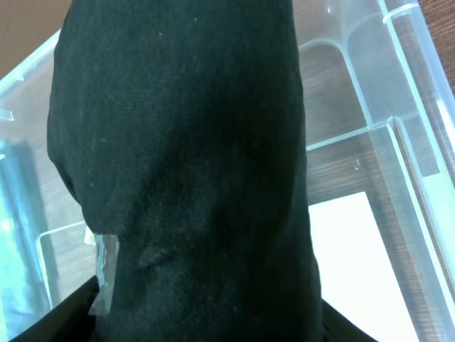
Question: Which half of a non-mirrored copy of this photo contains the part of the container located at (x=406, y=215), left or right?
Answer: right

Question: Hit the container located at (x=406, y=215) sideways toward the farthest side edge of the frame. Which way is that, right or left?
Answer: left

